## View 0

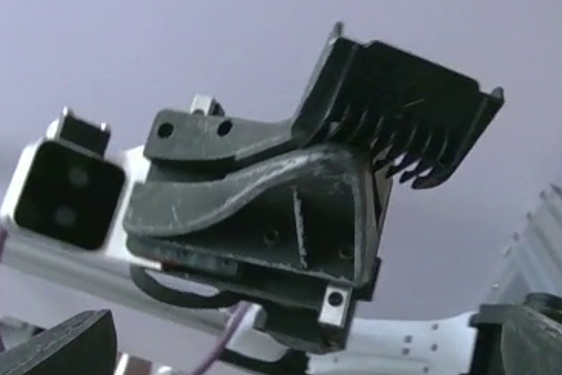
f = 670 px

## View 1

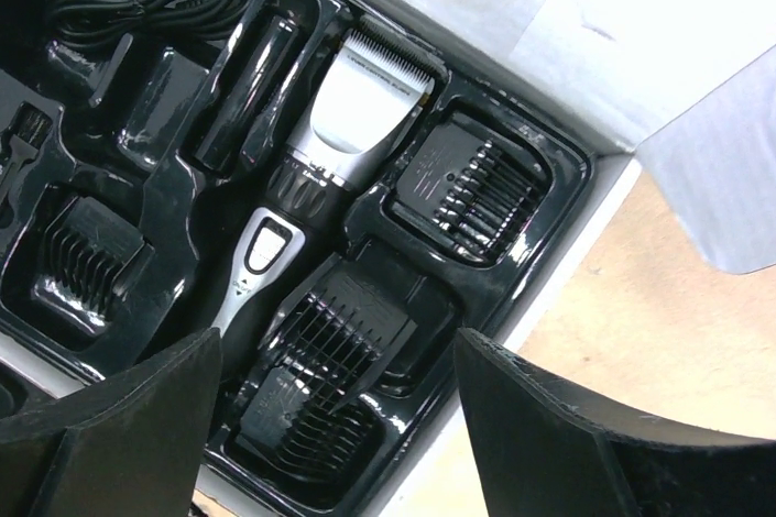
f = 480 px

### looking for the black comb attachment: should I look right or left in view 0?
right

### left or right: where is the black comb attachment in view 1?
left

